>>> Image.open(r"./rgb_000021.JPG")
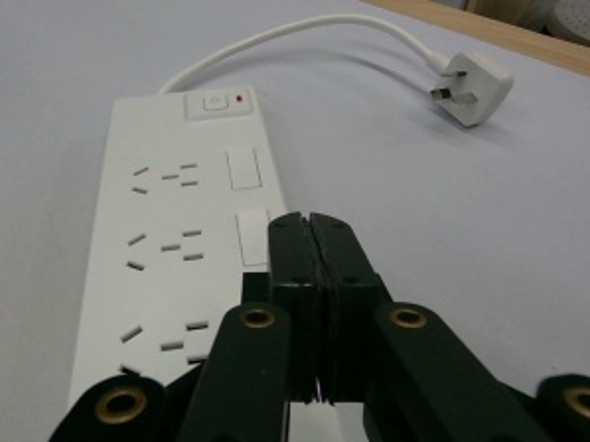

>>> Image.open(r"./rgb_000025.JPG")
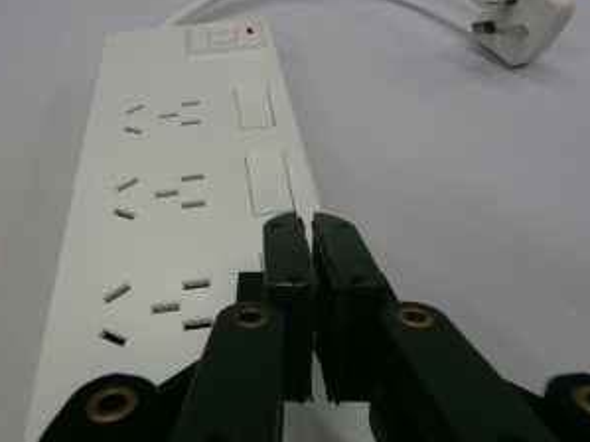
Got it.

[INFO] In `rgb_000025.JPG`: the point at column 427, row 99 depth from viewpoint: 22.1 cm.
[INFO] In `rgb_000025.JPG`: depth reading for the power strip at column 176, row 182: 14.9 cm.
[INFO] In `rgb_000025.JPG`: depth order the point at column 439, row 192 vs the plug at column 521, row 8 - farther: The plug at column 521, row 8.
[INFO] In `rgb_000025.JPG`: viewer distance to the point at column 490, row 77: 23.3 cm.
